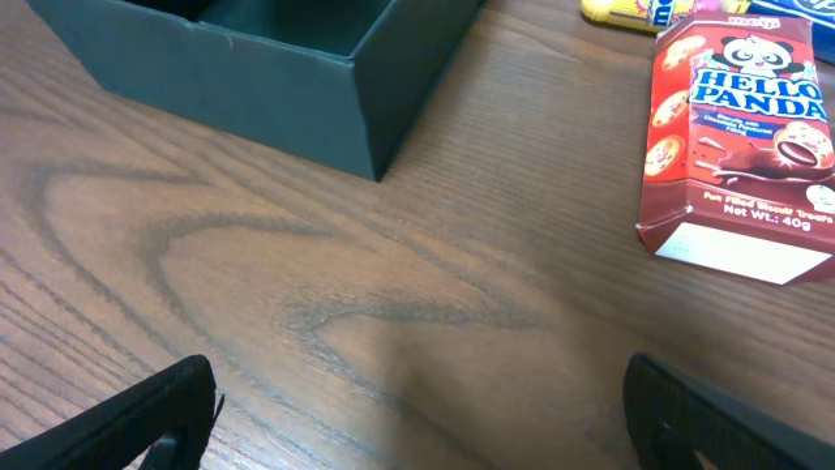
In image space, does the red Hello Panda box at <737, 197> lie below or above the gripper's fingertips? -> above
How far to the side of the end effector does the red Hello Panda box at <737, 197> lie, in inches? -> right: 5.2
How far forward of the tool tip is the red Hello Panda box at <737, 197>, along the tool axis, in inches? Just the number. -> 3.6
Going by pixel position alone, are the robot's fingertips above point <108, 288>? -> no
